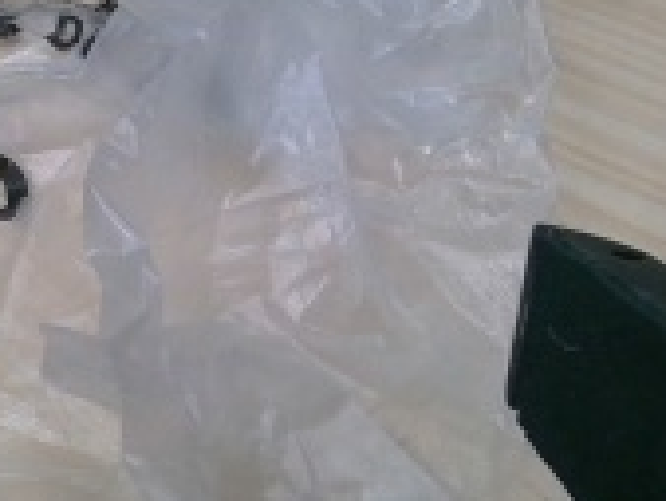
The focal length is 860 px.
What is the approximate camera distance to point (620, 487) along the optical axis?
91 mm

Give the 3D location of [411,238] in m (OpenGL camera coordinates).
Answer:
(0.017, 0.003, -0.210)

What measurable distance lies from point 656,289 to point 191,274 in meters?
0.129

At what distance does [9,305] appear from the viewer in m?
0.195

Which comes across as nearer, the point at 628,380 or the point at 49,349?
the point at 628,380

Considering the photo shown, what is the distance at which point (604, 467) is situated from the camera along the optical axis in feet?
0.306

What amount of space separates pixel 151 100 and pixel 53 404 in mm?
86

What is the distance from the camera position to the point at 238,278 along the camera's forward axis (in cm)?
20.2

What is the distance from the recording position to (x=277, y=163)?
0.220 m

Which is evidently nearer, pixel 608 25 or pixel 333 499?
pixel 333 499

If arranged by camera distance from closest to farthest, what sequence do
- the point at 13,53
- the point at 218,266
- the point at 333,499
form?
the point at 333,499 → the point at 218,266 → the point at 13,53

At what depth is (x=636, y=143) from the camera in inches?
9.28

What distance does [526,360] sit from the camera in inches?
4.26

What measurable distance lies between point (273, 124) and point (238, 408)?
0.078 m

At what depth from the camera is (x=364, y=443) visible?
0.601 feet

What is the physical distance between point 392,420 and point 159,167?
0.084 m

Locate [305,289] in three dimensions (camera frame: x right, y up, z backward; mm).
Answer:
(-7, -9, -201)

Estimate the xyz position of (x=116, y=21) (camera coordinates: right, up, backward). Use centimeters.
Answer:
(-6.3, 6.7, -24.0)

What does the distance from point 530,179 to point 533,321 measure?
11.6 centimetres

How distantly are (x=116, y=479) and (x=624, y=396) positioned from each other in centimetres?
11.6

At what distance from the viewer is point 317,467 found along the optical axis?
0.590ft

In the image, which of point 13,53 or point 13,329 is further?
point 13,53

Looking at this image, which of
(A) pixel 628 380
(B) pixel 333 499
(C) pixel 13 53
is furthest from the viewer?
(C) pixel 13 53
